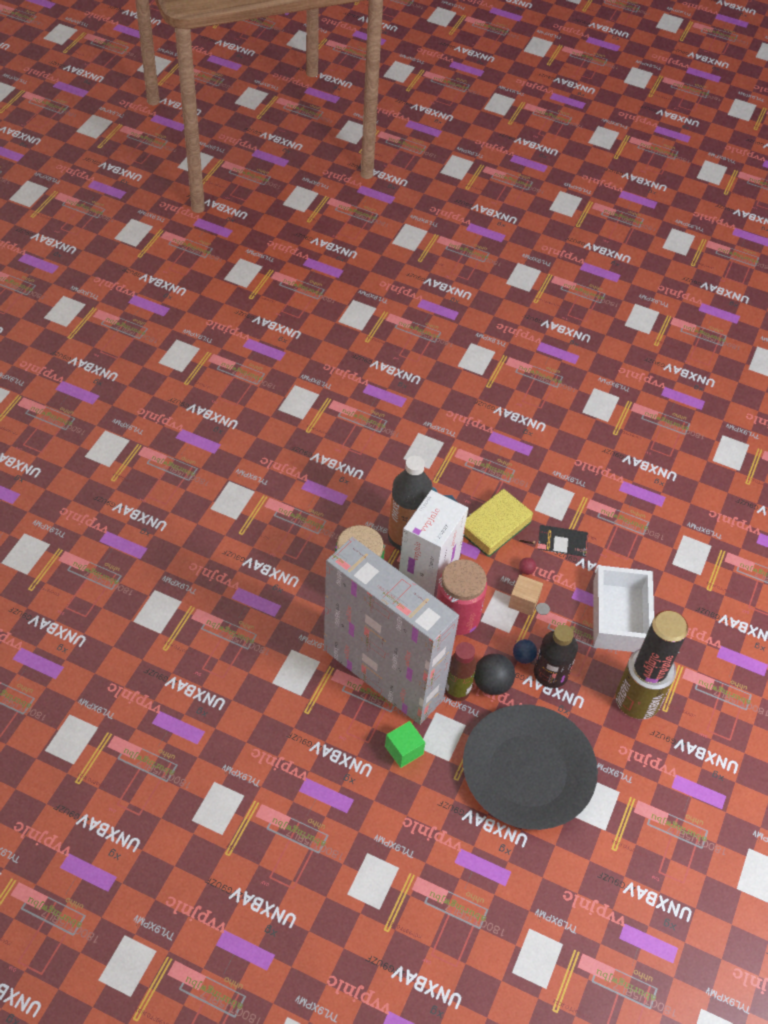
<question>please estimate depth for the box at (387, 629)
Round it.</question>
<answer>approx. 186 centimetres</answer>
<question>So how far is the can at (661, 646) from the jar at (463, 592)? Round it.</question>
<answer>approx. 33 centimetres</answer>
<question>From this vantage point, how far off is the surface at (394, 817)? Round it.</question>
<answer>approx. 190 centimetres</answer>
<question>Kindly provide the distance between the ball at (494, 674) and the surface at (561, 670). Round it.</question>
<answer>approx. 11 centimetres</answer>
